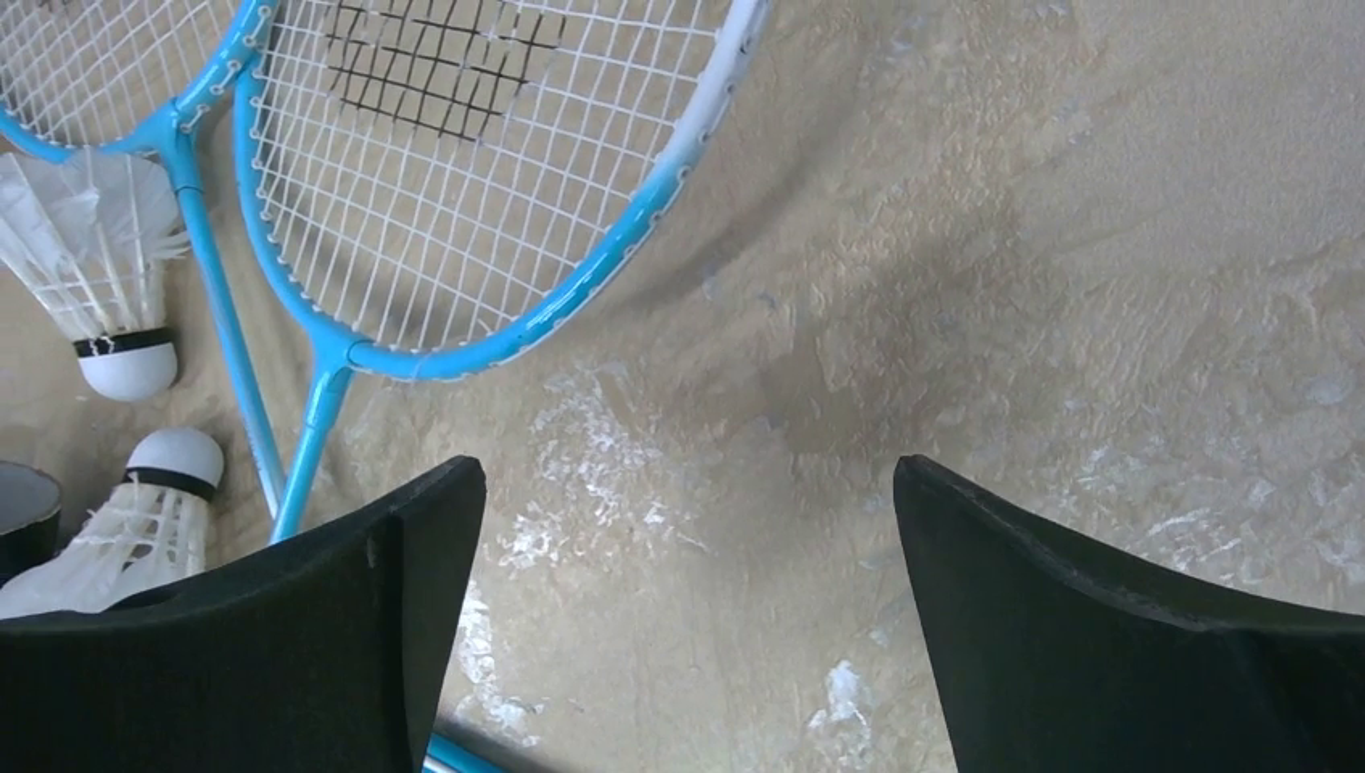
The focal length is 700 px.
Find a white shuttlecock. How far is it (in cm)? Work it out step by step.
Position in the image: (92, 237)
Endpoints: (94, 152), (94, 388)
Span in the image = 388 − 152 = 236 px
True span ≈ 7.9 cm
Distance from the camera = focal length × true span / span in the image = 700 × 7.9 / 236 = 23.4 cm
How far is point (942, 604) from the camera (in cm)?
12.2
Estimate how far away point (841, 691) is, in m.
0.19
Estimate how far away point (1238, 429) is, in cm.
15.8
